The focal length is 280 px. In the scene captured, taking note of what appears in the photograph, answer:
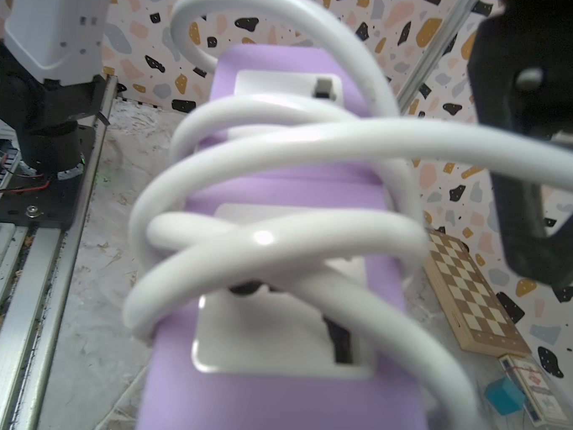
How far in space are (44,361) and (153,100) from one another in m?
0.566

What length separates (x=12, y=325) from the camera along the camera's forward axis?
23.9cm

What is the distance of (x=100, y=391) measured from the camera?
0.233m

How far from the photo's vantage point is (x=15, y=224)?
29.8 centimetres

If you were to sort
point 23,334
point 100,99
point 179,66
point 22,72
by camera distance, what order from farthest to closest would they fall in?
point 179,66 → point 100,99 → point 22,72 → point 23,334

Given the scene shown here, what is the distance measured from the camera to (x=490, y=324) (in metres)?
0.471

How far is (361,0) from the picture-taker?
65.4cm

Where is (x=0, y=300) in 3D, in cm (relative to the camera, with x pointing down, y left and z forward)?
(7.5, 26.8, 24.9)

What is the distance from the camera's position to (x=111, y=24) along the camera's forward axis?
545 mm

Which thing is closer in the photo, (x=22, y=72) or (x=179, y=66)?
(x=22, y=72)

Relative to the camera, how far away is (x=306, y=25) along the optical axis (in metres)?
0.068

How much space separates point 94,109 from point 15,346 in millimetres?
244

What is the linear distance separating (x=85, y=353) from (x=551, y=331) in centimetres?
72.3

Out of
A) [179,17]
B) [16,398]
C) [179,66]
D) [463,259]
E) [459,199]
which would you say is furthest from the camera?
[459,199]

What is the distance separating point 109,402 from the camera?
0.231 metres

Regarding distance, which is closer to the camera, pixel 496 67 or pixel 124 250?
pixel 496 67

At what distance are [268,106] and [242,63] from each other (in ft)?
0.128

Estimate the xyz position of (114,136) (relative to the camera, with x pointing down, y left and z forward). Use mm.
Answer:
(-123, 290, 468)

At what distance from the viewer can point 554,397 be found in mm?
431

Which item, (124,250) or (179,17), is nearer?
(179,17)

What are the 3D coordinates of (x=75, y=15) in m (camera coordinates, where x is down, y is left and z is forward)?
(-0.162, 0.185, 0.244)

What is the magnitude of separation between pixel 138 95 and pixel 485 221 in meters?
0.818

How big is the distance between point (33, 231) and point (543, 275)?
16.96 inches
